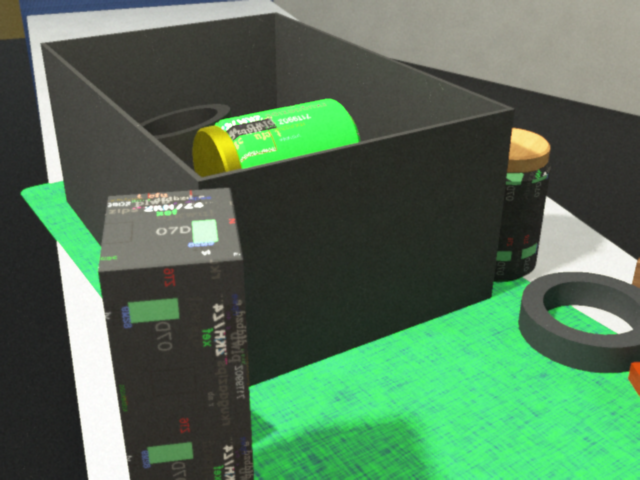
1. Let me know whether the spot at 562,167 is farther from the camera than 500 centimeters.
nope
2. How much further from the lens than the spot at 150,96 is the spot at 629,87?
The spot at 629,87 is farther by 268.5 centimeters.
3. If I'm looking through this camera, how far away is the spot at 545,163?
It's about 66.6 centimeters away.
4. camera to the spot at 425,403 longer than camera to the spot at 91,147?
nope
